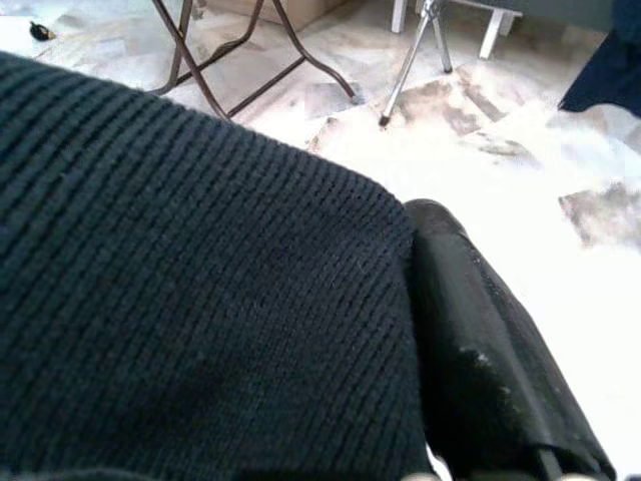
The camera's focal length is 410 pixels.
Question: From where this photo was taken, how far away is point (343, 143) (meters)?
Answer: 1.158 meters

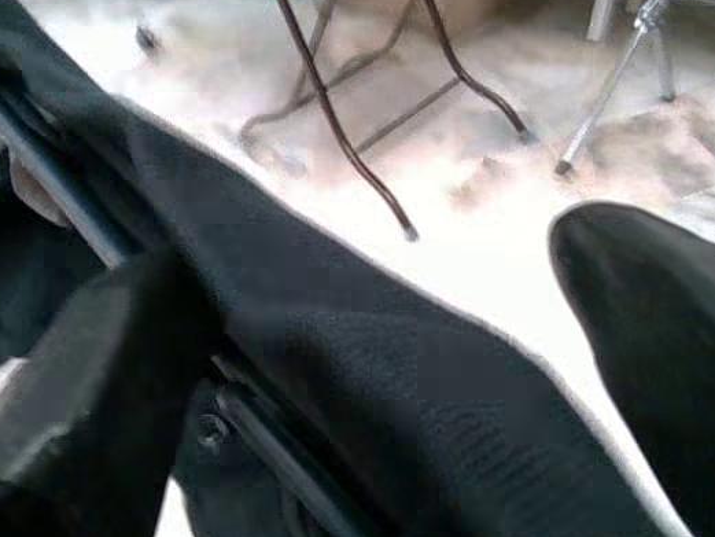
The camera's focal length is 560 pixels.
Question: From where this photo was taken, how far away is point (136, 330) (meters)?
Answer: 0.069 meters

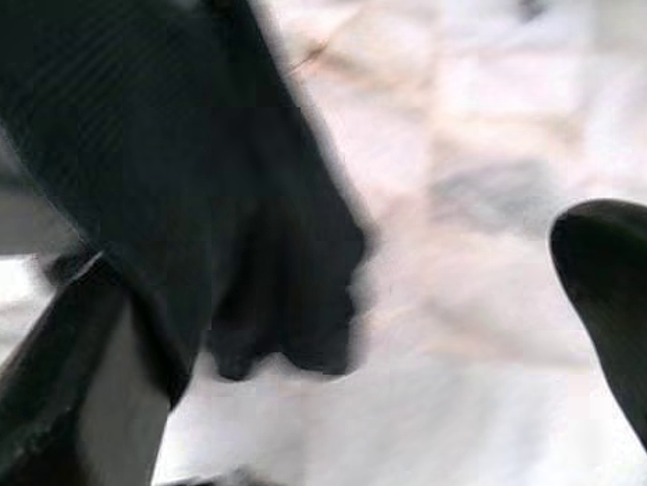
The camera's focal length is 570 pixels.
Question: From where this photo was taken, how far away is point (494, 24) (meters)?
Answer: 0.988 meters

